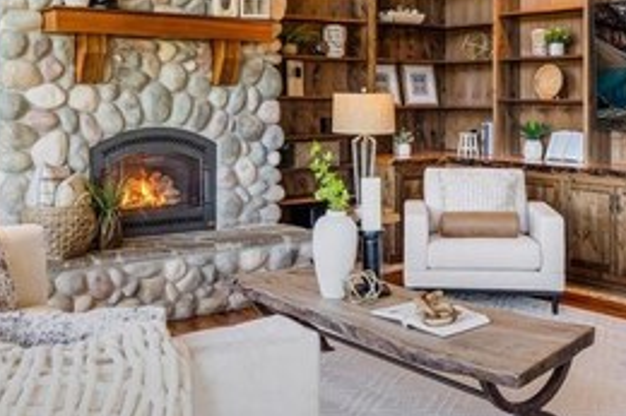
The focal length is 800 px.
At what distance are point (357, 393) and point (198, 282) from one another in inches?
61.0

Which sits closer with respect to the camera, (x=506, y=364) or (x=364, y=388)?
(x=506, y=364)

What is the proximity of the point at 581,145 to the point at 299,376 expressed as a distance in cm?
481

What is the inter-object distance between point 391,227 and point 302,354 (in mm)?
4748

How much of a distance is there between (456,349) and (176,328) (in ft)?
7.68

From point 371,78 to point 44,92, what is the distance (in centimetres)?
279

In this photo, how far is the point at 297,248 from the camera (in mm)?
5264

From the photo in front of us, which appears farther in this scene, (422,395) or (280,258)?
(280,258)

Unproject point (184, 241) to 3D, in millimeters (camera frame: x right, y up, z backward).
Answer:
(-811, -196, -5133)

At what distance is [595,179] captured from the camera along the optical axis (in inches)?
221

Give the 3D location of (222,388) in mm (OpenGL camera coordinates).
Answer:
(-196, -383, -1816)

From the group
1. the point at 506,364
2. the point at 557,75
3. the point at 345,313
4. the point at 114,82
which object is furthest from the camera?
the point at 557,75

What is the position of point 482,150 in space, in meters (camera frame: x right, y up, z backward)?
(1.47, 0.51, -6.92)

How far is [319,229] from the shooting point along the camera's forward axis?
141 inches

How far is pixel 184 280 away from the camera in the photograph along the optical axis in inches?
193

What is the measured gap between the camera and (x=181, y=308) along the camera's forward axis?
495cm

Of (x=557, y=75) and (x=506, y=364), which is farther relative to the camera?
(x=557, y=75)

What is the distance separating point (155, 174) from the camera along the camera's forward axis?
5.37 meters

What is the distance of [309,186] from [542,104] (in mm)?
2067

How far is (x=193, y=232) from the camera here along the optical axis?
5.45 meters

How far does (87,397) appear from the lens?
5.34ft

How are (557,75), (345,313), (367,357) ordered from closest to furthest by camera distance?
(345,313), (367,357), (557,75)

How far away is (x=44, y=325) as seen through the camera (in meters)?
2.03
